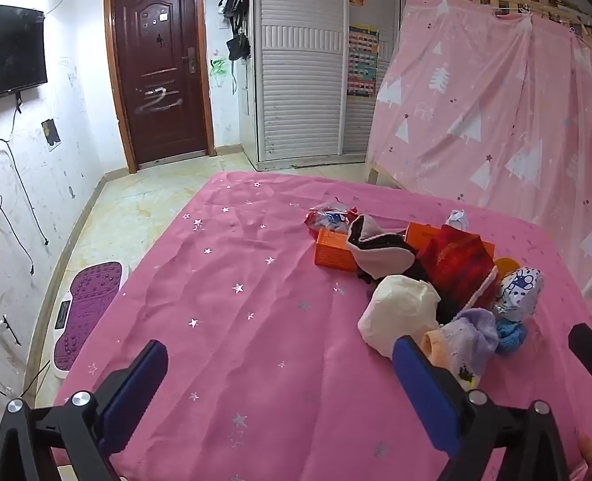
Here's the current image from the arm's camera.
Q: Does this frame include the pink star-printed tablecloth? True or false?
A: True
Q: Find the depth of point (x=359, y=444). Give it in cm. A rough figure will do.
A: ~12 cm
